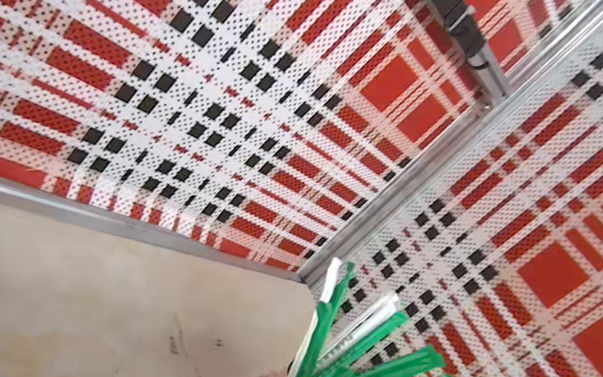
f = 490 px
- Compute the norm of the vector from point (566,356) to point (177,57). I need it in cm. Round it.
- approx 63 centimetres
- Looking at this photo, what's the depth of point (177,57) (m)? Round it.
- Roughly 0.55 metres from the viewpoint.
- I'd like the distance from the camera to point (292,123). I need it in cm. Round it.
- It's about 69 centimetres away.
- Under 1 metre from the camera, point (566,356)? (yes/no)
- yes
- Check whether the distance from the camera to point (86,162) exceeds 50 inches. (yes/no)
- no
